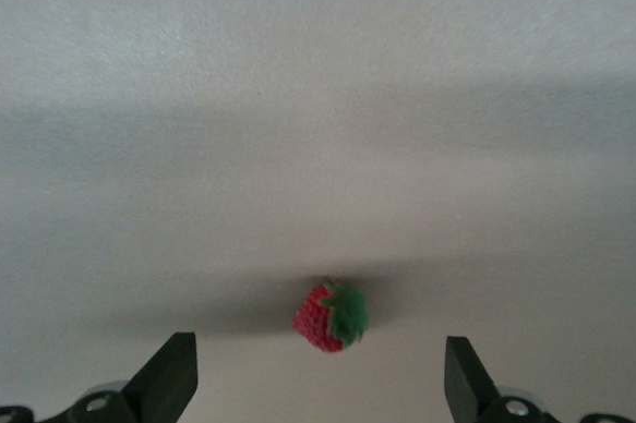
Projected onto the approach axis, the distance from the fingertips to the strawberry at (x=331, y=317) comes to 0.025 m.
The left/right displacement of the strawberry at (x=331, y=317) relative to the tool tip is 0.003 m to the right.
